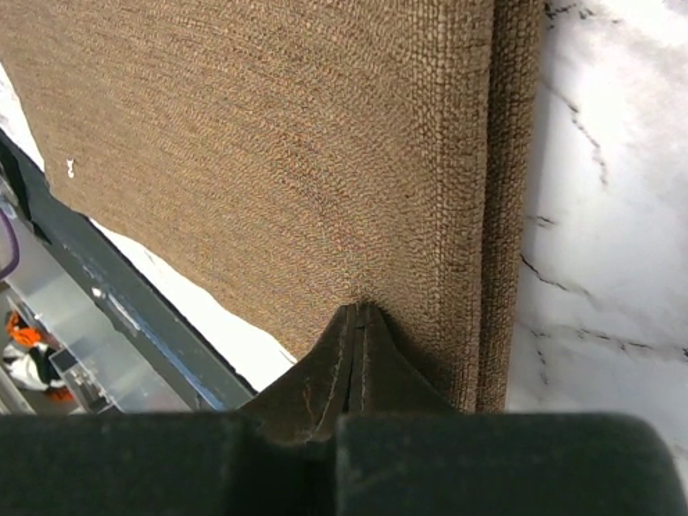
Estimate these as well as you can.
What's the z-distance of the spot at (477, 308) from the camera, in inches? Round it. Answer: Approx. 4in
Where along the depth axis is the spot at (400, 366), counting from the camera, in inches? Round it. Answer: Approx. 4in
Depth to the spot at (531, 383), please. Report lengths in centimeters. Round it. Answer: Approx. 12cm
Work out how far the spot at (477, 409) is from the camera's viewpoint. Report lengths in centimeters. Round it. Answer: Approx. 13cm
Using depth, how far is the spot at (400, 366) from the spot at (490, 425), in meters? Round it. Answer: Approx. 0.07m
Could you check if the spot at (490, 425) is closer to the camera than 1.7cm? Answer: No
